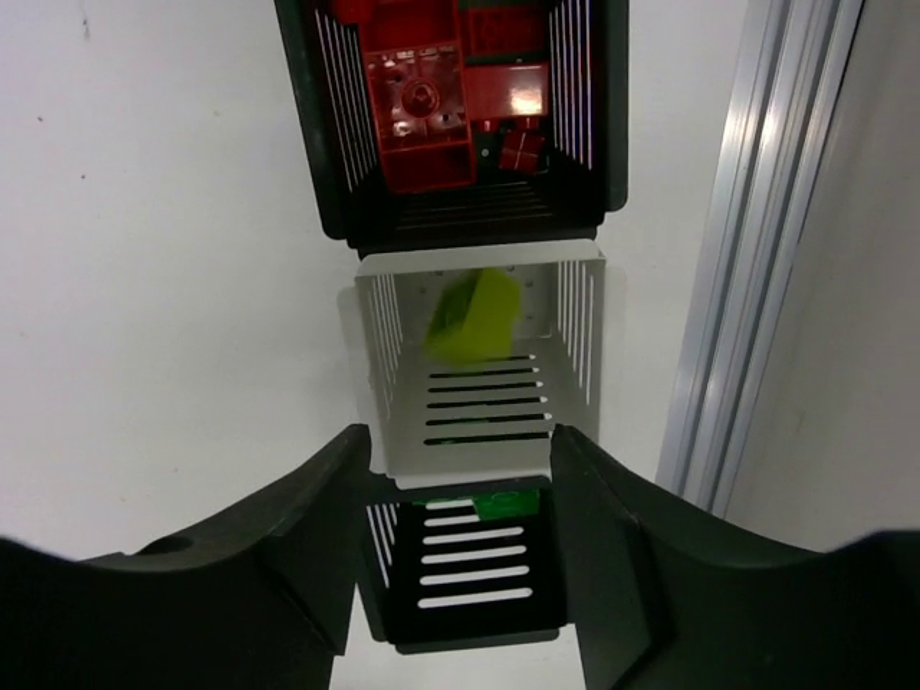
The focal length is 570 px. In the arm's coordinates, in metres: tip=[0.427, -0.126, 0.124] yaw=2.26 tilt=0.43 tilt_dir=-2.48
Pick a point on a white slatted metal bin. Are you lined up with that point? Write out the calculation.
White slatted metal bin: at (377, 374)
Going straight down, the gripper lands at: (458, 282)
Gap right in the picture ≈ -0.028 m
Gap up in the picture ≈ -0.004 m
Picture right, in the arm's axes = (cos(yaw), sin(yaw)) = (cos(2.26), sin(2.26)) = (-0.636, 0.772)
Picture up, in the arm's axes = (-sin(yaw), cos(yaw)) = (-0.772, -0.636)
Move = gap right · picture right + gap up · picture up = -0.028 · (-0.636, 0.772) + (-0.004) · (-0.772, -0.636) = (0.021, -0.019) m
Target = tip + move = (0.427, -0.126) + (0.021, -0.019) = (0.448, -0.145) m
Length of the move = √(0.021² + (-0.019)²) = 0.028 m
Lined up (within 0.02 m)? 0.028 ≥ 0.02, so no
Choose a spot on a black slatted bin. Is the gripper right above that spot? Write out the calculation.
Black slatted bin: at (309, 144)
Going straight down, the gripper lands at: (458, 282)
Gap right in the picture ≈ -0.039 m
Gap up in the picture ≈ 0.071 m
Picture right, in the arm's axes = (cos(yaw), sin(yaw)) = (cos(2.26), sin(2.26)) = (-0.636, 0.772)
Picture up, in the arm's axes = (-sin(yaw), cos(yaw)) = (-0.772, -0.636)
Move = gap right · picture right + gap up · picture up = -0.039 · (-0.636, 0.772) + 0.071 · (-0.772, -0.636) = (-0.030, -0.075) m
Target = tip + move = (0.427, -0.126) + (-0.030, -0.075) = (0.397, -0.201) m
Length of the move = √((-0.030)² + (-0.075)²) = 0.081 m
Lined up (within 0.02 m)? 0.081 ≥ 0.02, so no
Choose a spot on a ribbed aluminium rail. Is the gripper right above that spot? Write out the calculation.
Ribbed aluminium rail: at (733, 259)
Going straight down, the gripper lands at: (458, 282)
Gap right in the picture ≈ 0.145 m
Gap up in the picture ≈ 0.003 m
Picture right, in the arm's axes = (cos(yaw), sin(yaw)) = (cos(2.26), sin(2.26)) = (-0.636, 0.772)
Picture up, in the arm's axes = (-sin(yaw), cos(yaw)) = (-0.772, -0.636)
Move = gap right · picture right + gap up · picture up = 0.145 · (-0.636, 0.772) + 0.003 · (-0.772, -0.636) = (-0.095, 0.110) m
Target = tip + move = (0.427, -0.126) + (-0.095, 0.110) = (0.332, -0.016) m
Length of the move = √((-0.095)² + 0.110²) = 0.145 m
Lined up (within 0.02 m)? 0.145 ≥ 0.02, so no
